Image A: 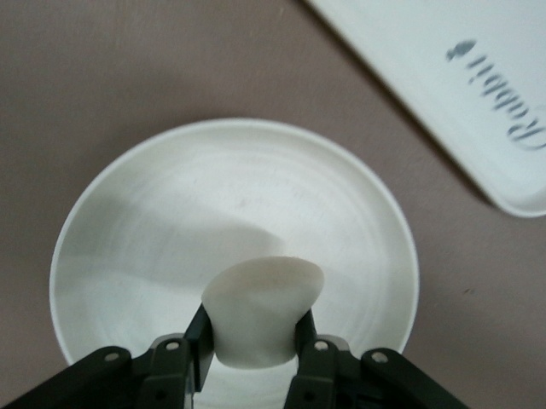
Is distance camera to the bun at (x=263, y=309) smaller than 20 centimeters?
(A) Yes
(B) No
A
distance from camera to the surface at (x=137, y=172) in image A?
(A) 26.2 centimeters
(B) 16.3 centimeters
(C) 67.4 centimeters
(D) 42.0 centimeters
B
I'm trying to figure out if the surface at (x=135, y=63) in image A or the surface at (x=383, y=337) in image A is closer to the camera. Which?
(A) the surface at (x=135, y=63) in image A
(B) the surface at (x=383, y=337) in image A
A
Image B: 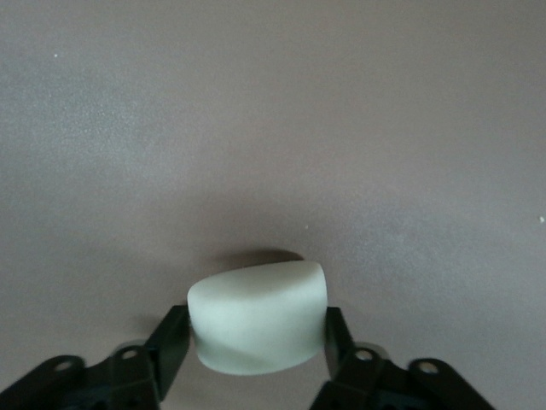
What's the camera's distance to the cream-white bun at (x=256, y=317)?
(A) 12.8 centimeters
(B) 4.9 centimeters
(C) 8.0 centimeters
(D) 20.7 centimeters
A
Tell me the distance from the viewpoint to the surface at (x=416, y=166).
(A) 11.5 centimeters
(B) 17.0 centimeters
B
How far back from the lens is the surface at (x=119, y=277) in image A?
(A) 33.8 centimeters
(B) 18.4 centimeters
B
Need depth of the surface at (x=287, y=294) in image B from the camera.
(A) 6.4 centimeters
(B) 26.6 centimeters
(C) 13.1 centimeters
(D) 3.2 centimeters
C
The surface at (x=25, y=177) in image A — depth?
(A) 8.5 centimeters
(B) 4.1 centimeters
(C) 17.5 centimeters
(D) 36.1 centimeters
C
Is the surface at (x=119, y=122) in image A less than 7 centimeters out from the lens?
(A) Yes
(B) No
B
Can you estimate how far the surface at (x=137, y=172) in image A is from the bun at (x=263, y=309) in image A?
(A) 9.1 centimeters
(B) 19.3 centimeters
A
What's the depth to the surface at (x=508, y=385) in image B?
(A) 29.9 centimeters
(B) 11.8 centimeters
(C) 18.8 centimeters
C
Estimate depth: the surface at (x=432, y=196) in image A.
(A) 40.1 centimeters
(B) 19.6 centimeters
B
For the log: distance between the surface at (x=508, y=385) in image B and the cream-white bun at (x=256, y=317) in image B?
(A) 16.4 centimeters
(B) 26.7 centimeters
A
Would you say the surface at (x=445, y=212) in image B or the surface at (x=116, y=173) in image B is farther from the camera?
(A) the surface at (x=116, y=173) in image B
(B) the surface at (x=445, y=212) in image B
B
